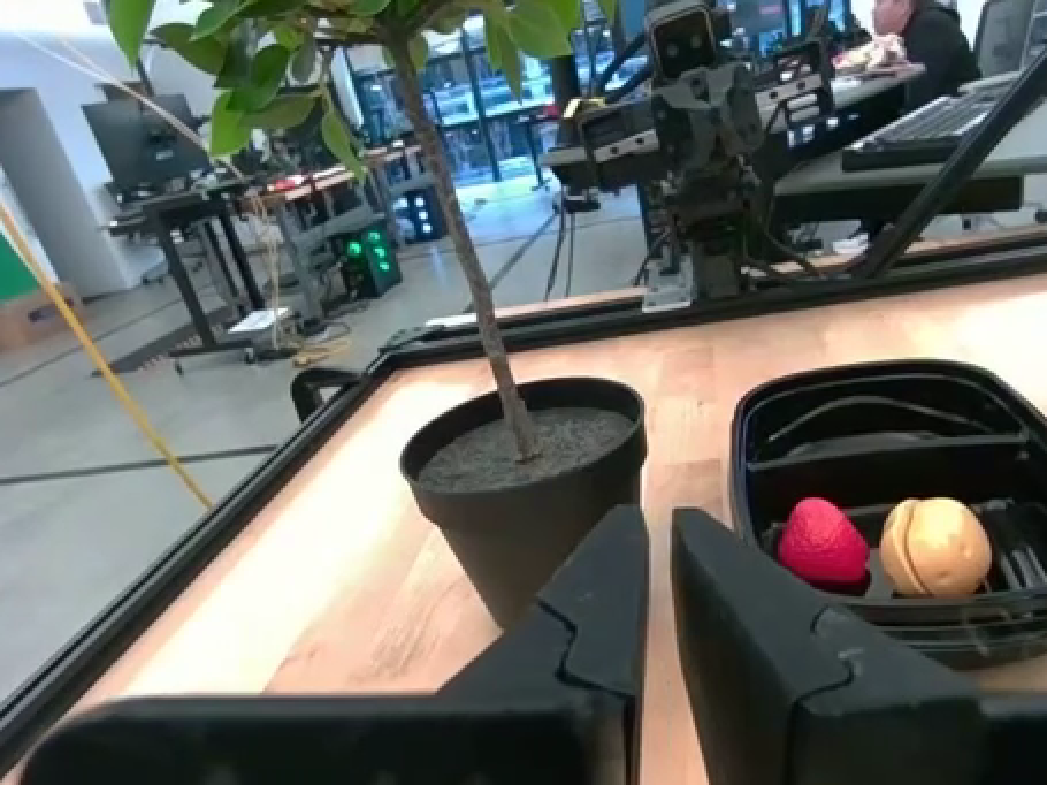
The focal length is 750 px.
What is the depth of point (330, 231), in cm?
466.5
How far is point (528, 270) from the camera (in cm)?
386.6
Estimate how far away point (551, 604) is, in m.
0.076
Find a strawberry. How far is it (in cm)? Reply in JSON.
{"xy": [820, 544], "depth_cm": 34.3}
